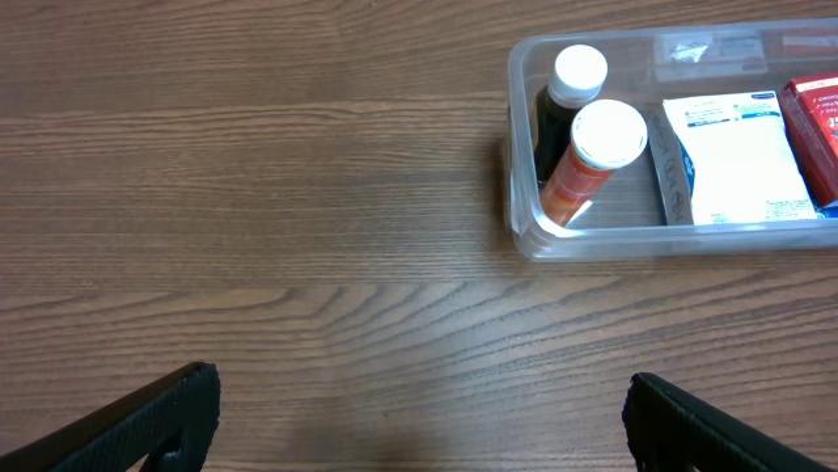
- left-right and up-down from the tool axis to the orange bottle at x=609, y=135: right 8.7 centimeters / up 2.8 centimeters
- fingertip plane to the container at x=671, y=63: 23.1 centimeters
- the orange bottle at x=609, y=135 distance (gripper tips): 15.5 centimeters
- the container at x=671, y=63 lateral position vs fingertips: right 16.5 centimeters
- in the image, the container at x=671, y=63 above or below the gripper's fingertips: above
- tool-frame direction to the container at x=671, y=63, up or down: up
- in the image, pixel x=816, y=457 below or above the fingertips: below
